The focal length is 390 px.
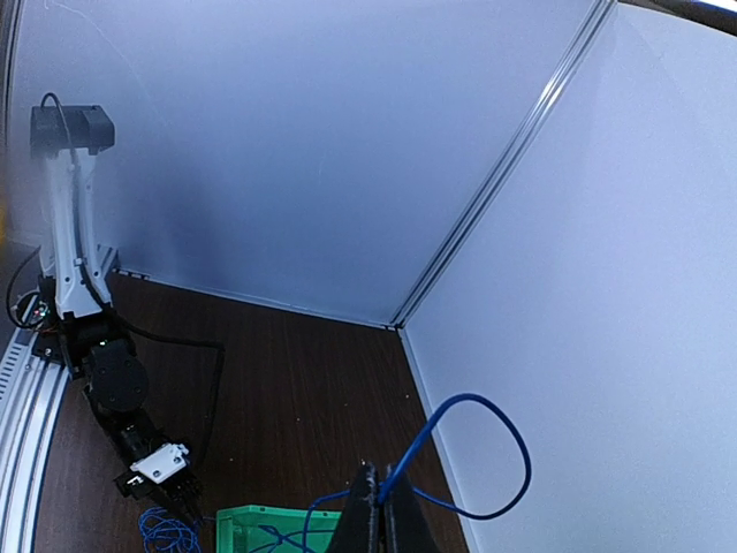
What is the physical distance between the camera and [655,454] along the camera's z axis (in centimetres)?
39.3

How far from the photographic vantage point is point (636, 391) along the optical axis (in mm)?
452

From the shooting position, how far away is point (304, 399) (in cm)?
70.4

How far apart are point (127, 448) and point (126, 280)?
0.475m

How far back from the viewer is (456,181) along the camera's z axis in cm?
81.4

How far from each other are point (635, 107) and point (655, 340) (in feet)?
1.281

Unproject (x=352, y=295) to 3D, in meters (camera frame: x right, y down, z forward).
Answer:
(-0.052, 0.053, 0.965)

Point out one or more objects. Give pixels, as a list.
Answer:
- cable (519, 437)

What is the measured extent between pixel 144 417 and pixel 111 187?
1.664 feet

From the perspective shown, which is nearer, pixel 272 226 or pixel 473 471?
pixel 473 471

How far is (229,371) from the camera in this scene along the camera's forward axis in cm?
67.0

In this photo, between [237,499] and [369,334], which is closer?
[237,499]

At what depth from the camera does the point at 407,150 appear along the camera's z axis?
0.743 metres

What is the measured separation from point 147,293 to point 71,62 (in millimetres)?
472

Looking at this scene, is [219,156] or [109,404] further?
[219,156]

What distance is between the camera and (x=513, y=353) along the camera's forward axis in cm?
68.8

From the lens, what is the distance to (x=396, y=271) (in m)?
0.947

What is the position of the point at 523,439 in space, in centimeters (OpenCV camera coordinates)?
(26.1, 28.9, 60.9)
